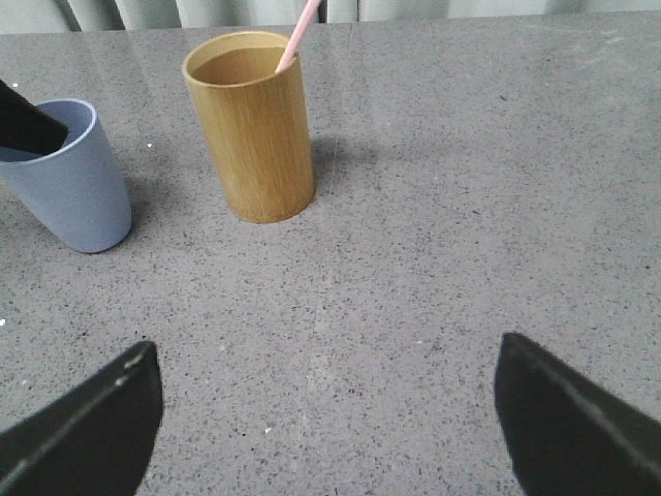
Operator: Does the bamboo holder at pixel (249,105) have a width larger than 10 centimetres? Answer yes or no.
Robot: no
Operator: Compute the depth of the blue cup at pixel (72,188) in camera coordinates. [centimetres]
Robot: 36.0 centimetres
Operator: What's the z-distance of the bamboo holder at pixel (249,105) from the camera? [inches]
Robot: 13.5 inches
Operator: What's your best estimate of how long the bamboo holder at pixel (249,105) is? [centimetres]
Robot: 14.6 centimetres
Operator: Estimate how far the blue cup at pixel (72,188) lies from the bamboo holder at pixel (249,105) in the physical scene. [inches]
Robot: 5.5 inches
